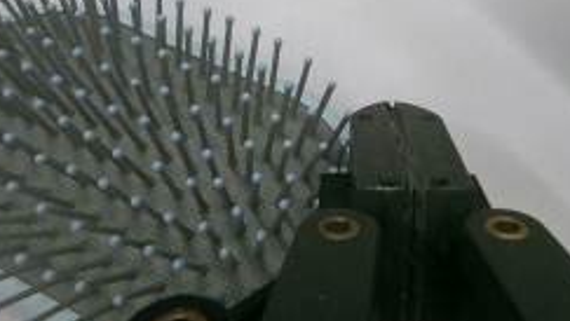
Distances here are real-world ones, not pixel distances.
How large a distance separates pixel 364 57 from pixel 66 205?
8.4cm

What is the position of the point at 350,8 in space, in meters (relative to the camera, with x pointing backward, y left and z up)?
(-0.150, -0.020, 0.046)

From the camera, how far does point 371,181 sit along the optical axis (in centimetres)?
7.4

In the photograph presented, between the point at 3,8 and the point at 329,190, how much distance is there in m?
0.135

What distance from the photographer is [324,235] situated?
65mm

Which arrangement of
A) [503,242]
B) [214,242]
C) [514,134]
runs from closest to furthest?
1. [503,242]
2. [214,242]
3. [514,134]

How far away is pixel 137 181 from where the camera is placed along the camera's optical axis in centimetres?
10.6

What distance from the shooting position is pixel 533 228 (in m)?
0.062

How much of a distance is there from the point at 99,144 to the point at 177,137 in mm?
16

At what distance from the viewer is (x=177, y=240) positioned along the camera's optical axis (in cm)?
10.2

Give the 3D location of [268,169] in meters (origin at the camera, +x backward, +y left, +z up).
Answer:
(-0.105, 0.003, -0.002)

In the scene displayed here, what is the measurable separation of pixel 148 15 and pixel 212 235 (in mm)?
85

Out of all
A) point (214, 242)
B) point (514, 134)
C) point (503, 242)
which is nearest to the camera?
point (503, 242)

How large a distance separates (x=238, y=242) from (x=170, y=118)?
31 millimetres

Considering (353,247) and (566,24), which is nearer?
(353,247)

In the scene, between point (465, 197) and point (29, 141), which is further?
point (29, 141)

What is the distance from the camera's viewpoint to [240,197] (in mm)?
103

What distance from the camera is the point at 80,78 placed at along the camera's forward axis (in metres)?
0.111

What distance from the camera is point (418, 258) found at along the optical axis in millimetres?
72

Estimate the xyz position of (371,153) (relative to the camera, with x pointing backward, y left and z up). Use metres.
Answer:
(-0.081, -0.014, 0.001)

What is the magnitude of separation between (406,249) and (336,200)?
0.046 ft

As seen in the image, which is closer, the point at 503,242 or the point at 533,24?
the point at 503,242

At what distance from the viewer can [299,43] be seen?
14.7cm
